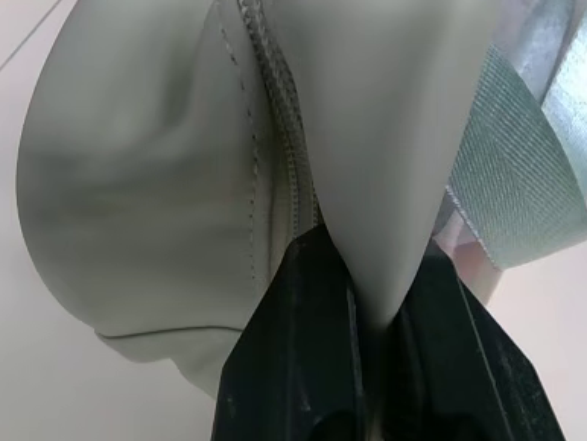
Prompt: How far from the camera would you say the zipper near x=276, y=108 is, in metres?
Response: 0.084 metres

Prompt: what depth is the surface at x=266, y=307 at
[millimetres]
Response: 67 millimetres

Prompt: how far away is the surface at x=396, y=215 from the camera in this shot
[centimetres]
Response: 6.7 centimetres

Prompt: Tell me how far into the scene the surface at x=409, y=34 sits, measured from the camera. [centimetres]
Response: 6.4 centimetres

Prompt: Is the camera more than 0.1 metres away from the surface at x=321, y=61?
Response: No

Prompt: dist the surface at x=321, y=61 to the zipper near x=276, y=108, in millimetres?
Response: 17 millimetres

